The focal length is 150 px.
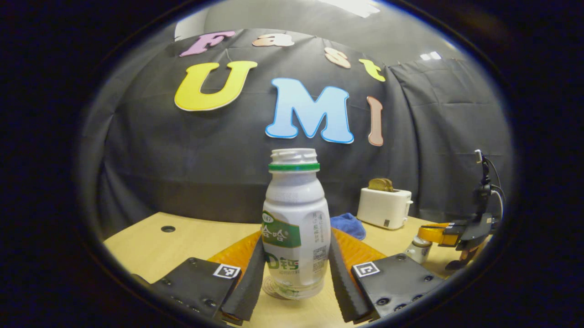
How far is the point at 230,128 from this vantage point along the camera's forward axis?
0.481m

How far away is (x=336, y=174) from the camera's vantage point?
604 mm

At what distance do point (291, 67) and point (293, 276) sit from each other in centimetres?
79.2

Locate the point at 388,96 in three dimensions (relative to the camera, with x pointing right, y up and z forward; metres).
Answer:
(0.653, 0.558, 0.758)

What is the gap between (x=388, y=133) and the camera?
0.729 m

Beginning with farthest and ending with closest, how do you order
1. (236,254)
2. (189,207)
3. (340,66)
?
1. (340,66)
2. (189,207)
3. (236,254)

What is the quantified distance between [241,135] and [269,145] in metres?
0.111

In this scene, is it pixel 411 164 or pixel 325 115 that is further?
pixel 411 164

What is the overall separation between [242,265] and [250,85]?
2.082 feet

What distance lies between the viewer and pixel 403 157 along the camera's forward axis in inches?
28.80

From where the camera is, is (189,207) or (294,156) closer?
(294,156)

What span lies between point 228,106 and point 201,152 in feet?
0.717

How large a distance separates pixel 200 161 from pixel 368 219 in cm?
73.4

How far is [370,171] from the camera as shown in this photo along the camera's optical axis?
0.668 meters

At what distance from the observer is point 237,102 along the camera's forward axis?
48.3 cm

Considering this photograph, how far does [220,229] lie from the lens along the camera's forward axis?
1.441 feet

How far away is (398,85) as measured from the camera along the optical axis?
79.2 centimetres

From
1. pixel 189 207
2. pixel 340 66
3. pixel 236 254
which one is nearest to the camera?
pixel 236 254

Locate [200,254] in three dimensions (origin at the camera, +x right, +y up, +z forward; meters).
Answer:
(-0.252, -0.266, 0.260)

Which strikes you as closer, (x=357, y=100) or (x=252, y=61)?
(x=252, y=61)

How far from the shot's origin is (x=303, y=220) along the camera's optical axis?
0.091 meters

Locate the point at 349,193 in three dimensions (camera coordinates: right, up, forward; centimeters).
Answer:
(25.0, -14.1, 63.3)

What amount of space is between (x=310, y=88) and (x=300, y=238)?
662mm
